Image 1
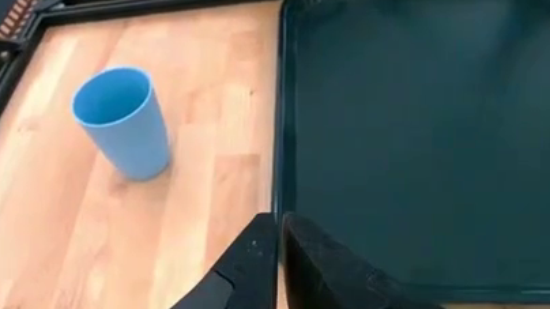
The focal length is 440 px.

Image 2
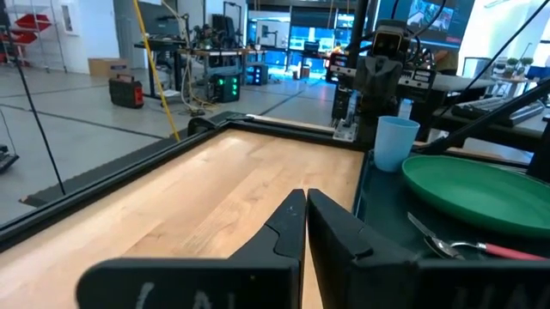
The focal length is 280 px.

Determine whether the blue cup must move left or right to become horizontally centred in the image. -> left
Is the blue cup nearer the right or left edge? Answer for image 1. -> left
